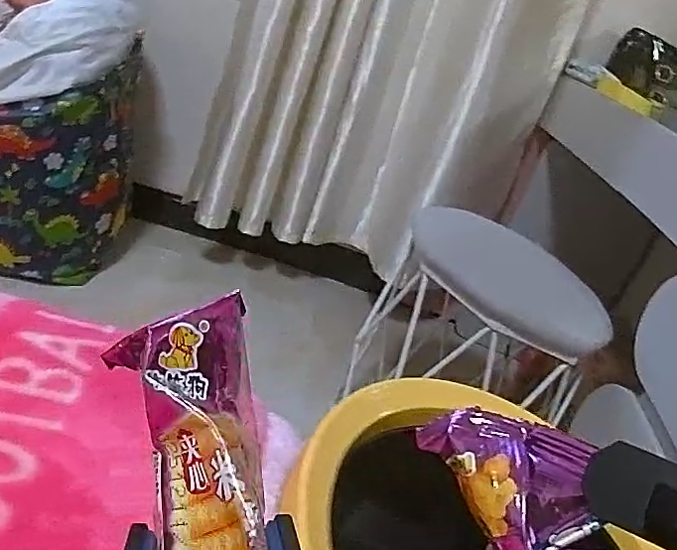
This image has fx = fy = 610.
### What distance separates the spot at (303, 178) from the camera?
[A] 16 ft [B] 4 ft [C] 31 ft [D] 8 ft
B

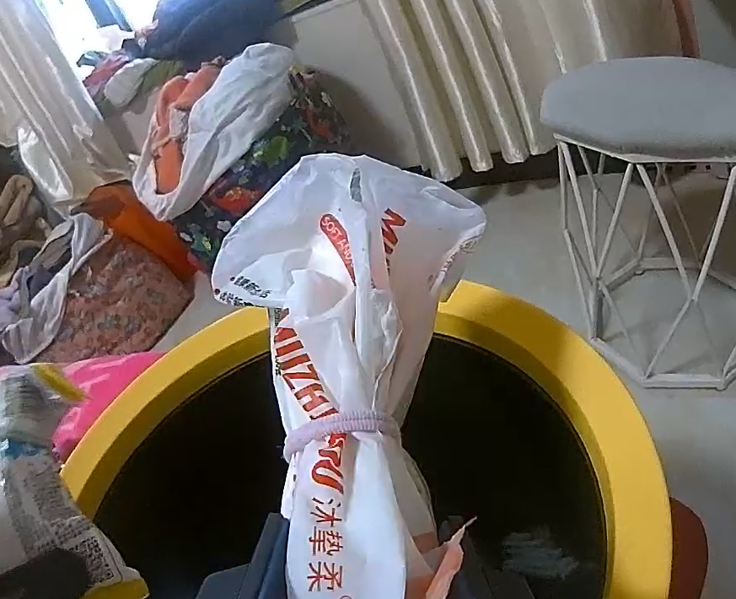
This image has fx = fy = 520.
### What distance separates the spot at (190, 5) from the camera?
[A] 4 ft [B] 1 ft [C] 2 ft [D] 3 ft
A

